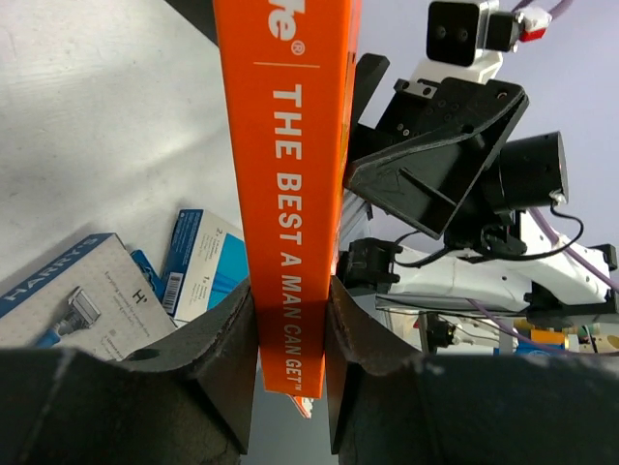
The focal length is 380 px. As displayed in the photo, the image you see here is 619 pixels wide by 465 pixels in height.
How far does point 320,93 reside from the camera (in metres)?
0.08

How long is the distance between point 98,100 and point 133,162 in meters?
0.06

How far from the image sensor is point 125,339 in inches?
12.19

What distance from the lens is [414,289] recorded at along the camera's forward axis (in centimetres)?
54.8

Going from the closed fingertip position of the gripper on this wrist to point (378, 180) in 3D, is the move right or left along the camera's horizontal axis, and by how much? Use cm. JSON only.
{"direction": "right", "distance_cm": 4.3}

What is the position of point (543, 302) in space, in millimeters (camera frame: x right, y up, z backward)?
(317, -89, -506)

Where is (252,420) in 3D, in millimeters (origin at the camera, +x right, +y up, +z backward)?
(-74, -249, -512)

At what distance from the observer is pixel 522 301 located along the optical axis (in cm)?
51.5

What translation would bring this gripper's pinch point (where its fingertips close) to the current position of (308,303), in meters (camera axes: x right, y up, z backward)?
(0.005, -0.005, 0.026)

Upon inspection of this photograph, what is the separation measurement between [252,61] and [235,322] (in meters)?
0.06

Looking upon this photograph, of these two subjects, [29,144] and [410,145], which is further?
[29,144]

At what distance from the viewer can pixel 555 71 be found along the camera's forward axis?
0.65m

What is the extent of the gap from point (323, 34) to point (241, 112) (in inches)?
0.94

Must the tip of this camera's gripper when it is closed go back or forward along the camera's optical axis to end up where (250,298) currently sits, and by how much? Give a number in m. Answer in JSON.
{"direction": "back", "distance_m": 0.033}

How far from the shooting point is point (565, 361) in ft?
0.11

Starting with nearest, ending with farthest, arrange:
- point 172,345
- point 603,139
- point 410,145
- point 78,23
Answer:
point 172,345, point 410,145, point 78,23, point 603,139

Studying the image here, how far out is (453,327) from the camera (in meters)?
1.55

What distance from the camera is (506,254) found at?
369 millimetres

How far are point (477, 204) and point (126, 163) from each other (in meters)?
0.32

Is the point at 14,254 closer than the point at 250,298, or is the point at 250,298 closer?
the point at 250,298

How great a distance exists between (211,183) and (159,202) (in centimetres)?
8.2

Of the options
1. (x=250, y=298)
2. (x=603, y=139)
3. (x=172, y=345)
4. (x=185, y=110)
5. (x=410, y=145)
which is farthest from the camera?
(x=603, y=139)

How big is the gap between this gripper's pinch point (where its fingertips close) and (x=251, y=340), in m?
0.04

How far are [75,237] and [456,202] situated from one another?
0.29m

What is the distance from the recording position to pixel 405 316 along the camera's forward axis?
3.640 feet

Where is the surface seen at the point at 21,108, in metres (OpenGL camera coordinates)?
(-0.211, 0.095, -0.277)
